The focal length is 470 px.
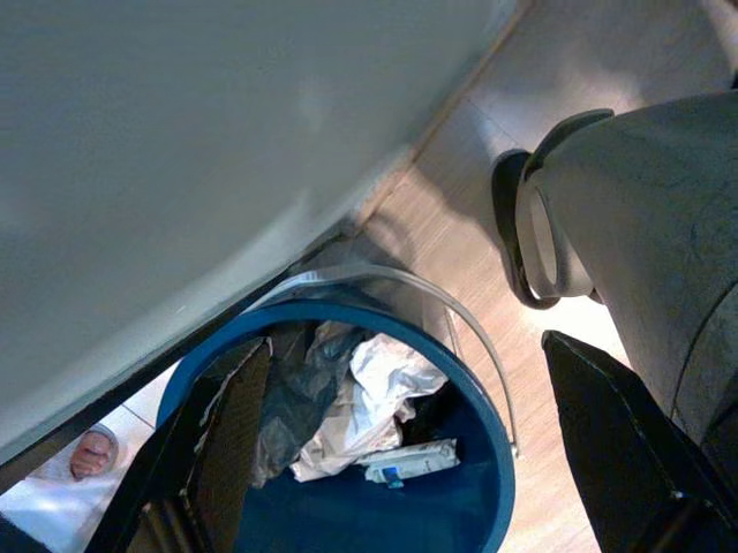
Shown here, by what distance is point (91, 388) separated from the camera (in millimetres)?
180

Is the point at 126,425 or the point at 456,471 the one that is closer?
the point at 456,471

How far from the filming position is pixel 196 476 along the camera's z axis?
71 mm

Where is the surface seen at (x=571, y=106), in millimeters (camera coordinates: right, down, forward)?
(233, -198, 548)

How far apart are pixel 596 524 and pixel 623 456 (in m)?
0.018

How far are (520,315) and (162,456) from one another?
1.910 feet

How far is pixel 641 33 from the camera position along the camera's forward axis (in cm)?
52.2

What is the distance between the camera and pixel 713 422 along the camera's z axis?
10.2cm

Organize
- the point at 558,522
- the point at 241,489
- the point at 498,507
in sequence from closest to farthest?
1. the point at 241,489
2. the point at 498,507
3. the point at 558,522

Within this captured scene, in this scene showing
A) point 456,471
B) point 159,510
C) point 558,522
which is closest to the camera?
point 159,510

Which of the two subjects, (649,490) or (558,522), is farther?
(558,522)

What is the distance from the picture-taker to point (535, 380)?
62.5 cm

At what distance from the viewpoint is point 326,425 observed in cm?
51.7

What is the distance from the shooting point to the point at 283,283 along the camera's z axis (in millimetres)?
486

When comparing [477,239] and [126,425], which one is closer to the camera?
[477,239]

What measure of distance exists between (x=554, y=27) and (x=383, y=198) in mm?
275

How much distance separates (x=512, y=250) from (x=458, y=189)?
0.101 meters

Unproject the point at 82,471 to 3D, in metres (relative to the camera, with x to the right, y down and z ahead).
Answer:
(-0.499, 0.338, 0.803)

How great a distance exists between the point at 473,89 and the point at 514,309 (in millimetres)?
278

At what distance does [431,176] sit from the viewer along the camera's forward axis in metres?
0.587

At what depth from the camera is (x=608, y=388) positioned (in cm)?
8.6

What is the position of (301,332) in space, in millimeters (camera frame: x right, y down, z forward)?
(-76, 61, 502)

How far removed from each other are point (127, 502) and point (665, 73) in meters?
0.644
